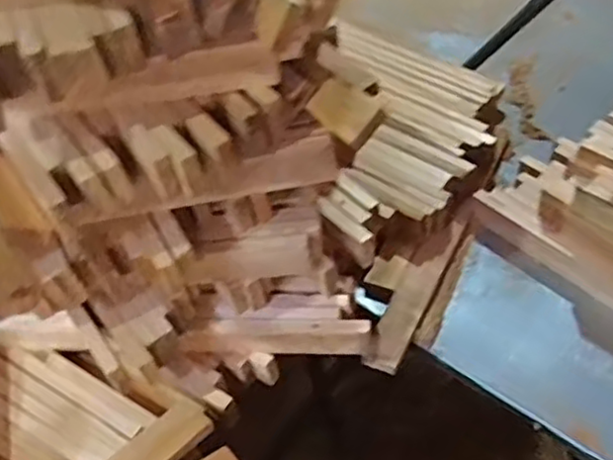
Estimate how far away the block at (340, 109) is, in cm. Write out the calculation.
Endpoints: (319, 86), (373, 131)
Real size ≈ 7.2 cm
Size in the image = √((373 − 319)² + (131 − 86)²) = 70 px
Focal length ≈ 680 px
Depth = focal length × real size ÷ size in the image = 680 × 7.2 ÷ 70 = 69.9 cm
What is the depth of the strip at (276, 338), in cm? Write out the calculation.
Endpoints: (182, 335), (370, 338)
Real size ≈ 22.8 cm
Size in the image = √((370 − 182)² + (338 − 335)²) = 188 px
Depth = focal length × real size ÷ size in the image = 680 × 22.8 ÷ 188 = 82.5 cm
